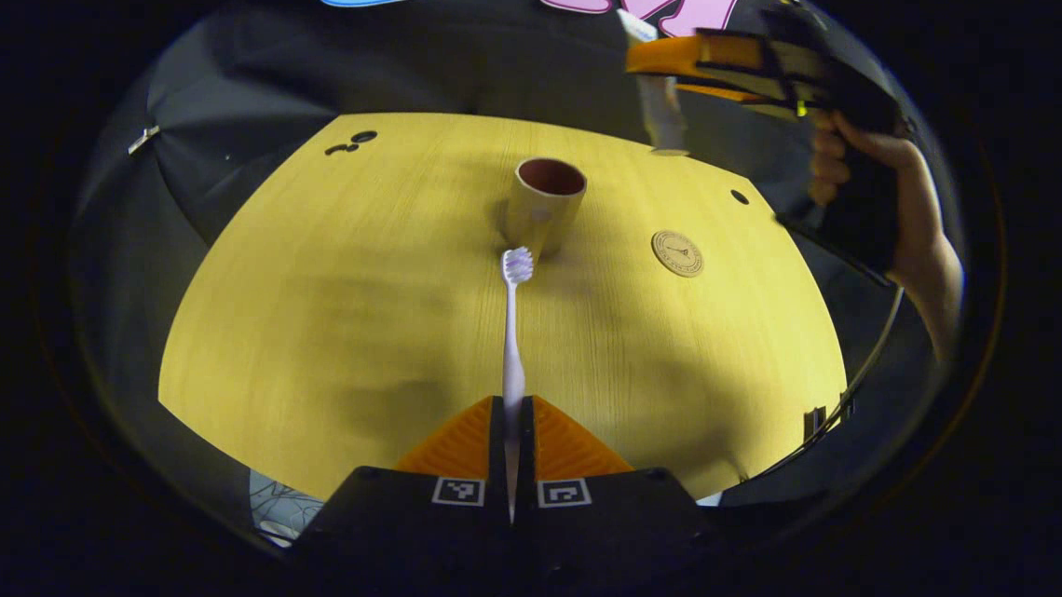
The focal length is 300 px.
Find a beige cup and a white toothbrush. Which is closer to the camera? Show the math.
Beige cup: pixel (548, 182), depth ≈ 33.9 cm
White toothbrush: pixel (510, 272), depth ≈ 18.2 cm
Depths: 18.2 < 33.9
Closer to the camera: white toothbrush
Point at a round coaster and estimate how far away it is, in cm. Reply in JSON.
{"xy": [676, 251], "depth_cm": 38.9}
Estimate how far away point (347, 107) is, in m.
0.500
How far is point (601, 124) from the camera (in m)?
0.543
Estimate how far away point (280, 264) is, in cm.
28.3
